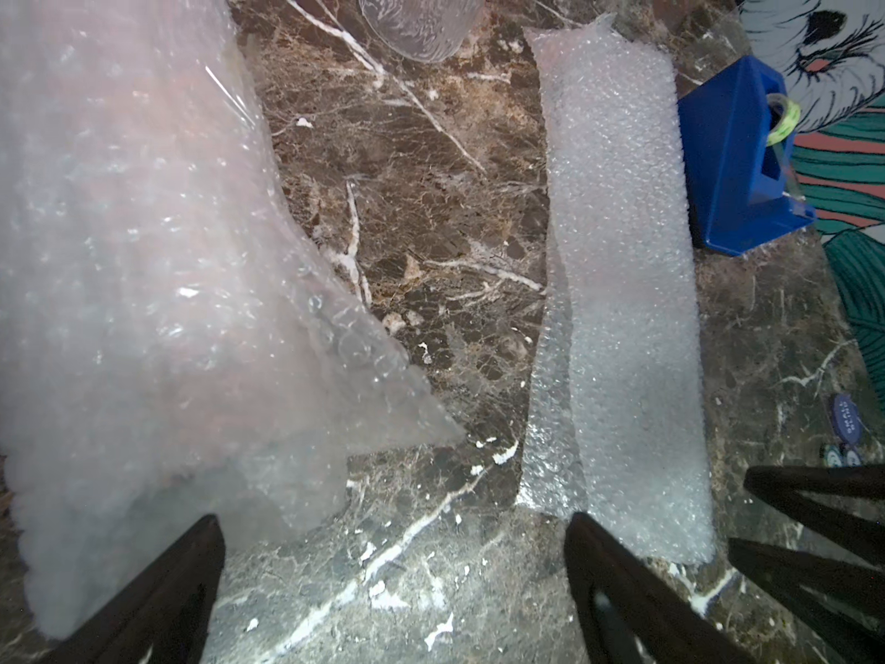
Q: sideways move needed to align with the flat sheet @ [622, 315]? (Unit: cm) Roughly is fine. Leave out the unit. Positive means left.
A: -18
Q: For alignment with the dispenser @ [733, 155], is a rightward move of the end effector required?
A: yes
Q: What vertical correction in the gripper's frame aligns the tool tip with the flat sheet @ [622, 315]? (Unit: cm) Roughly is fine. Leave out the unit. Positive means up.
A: -4
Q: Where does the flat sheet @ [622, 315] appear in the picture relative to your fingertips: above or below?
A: above
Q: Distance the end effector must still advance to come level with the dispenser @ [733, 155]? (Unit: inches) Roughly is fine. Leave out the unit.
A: 12
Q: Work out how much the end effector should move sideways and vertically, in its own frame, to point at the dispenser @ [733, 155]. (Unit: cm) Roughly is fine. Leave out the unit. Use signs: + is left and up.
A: [-31, 6]
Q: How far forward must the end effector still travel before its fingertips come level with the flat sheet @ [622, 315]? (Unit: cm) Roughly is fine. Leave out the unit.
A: 20
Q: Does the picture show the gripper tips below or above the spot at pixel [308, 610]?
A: above
